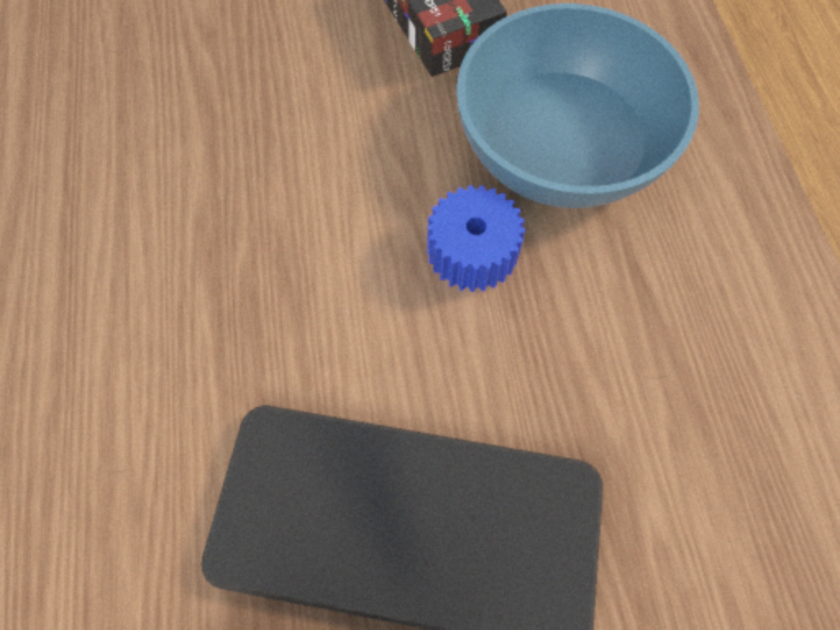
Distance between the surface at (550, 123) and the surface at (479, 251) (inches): 3.9
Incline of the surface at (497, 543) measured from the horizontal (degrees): 0
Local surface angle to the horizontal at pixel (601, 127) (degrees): 0
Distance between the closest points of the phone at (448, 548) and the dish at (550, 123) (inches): 4.5
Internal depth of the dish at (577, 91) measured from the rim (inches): 1.2
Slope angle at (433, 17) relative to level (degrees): 1
